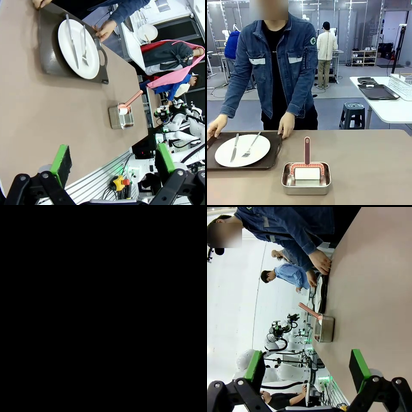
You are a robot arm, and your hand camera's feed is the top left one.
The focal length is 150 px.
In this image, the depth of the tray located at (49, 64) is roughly 44 centimetres.
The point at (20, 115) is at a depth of 33 centimetres.
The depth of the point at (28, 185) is 9 centimetres.
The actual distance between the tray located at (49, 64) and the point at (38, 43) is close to 8 centimetres.
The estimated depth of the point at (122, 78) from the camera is 97 centimetres.
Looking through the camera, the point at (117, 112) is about 68 centimetres away.
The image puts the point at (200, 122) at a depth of 106 centimetres.
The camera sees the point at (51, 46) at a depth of 46 centimetres.
